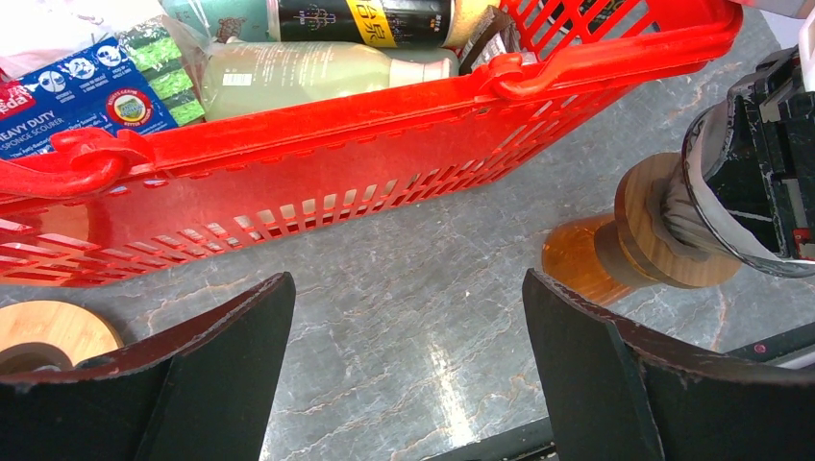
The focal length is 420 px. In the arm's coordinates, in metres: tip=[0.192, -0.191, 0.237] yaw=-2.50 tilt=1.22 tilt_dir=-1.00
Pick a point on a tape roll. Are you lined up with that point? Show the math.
Tape roll: at (55, 333)
Where the gripper would land if lowered vertically: (359, 337)
Offset right in the picture ≈ -0.221 m
Offset up in the picture ≈ -0.003 m
Picture right, in the arm's axes = (cos(yaw), sin(yaw)) = (cos(-2.50), sin(-2.50)) = (-0.801, -0.598)
Picture up, in the arm's axes = (-sin(yaw), cos(yaw)) = (0.598, -0.801)
Move = offset right × picture right + offset up × picture up = -0.221 × (-0.801, -0.598) + (-0.003) × (0.598, -0.801) = (0.175, 0.135) m
Target = tip + move = (0.192, -0.191) + (0.175, 0.135) = (0.367, -0.056) m
Length of the move = √(0.175² + 0.135²) = 0.221 m
Lined up (within 0.02 m)? 0.221 ≥ 0.02, so no
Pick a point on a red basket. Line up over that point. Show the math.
Red basket: at (126, 206)
Where the gripper would land if lowered vertically: (359, 337)
Offset right in the picture ≈ -0.122 m
Offset up in the picture ≈ 0.042 m
Picture right, in the arm's axes = (cos(yaw), sin(yaw)) = (cos(-2.50), sin(-2.50)) = (-0.801, -0.598)
Picture up, in the arm's axes = (-sin(yaw), cos(yaw)) = (0.598, -0.801)
Move = offset right × picture right + offset up × picture up = -0.122 × (-0.801, -0.598) + 0.042 × (0.598, -0.801) = (0.123, 0.039) m
Target = tip + move = (0.192, -0.191) + (0.123, 0.039) = (0.315, -0.152) m
Length of the move = √(0.123² + 0.039²) = 0.129 m
Lined up already (within 0.02 m)? 0.129 ≥ 0.02, so no
